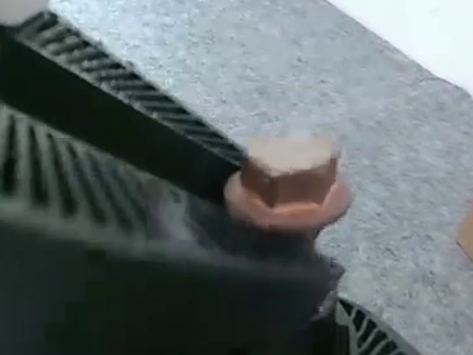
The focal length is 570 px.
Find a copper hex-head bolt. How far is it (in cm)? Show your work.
Pixel: (288, 187)
Endpoints: (227, 185), (344, 185)
Size in pixels = 344 - 227 = 117 px
True size ~ 2.0 cm
Distance = focal length * true size / size in pixels = 570 * 2.0 / 117 = 9.7 cm
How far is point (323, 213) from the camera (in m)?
0.096
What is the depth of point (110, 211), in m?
0.069
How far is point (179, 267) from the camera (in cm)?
7.3
